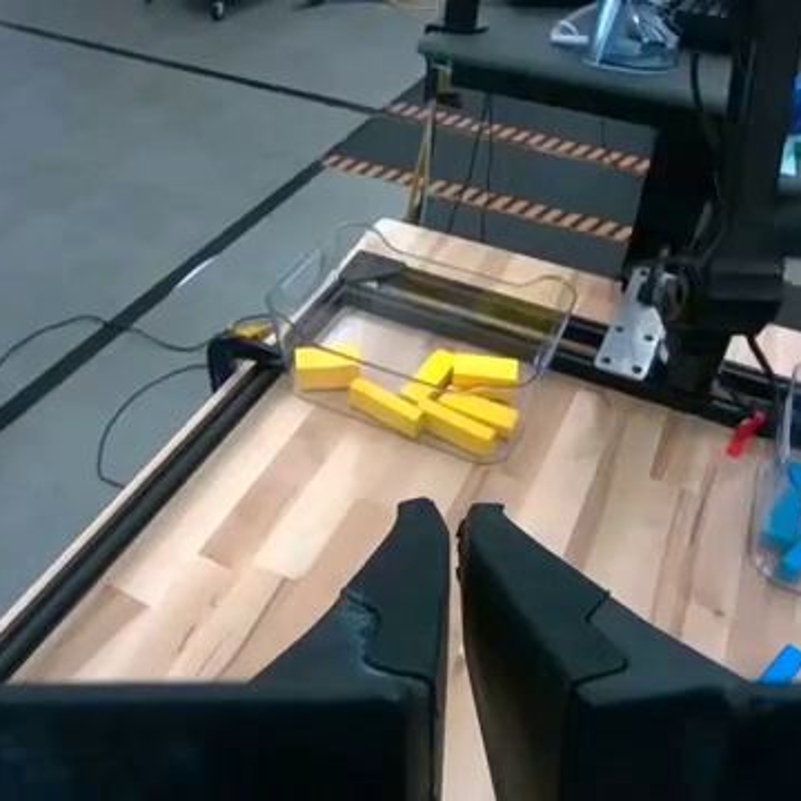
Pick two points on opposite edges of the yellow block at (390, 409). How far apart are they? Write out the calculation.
True span ≈ 7.9 cm
Opposite edges: (350, 387), (422, 427)
Apparent span = √((422 - 350)² + (427 - 387)²) = 82 px
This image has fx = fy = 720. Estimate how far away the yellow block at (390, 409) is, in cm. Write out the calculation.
Distance = focal length × true span / apparent span = 720 × 7.9 / 82 = 69.4 cm
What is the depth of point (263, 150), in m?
2.990
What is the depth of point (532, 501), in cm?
61.8
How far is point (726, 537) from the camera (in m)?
0.594
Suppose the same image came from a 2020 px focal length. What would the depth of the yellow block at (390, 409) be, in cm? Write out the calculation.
Distance = focal length × true span / apparent span = 2020 × 7.9 / 82 = 194.6 cm
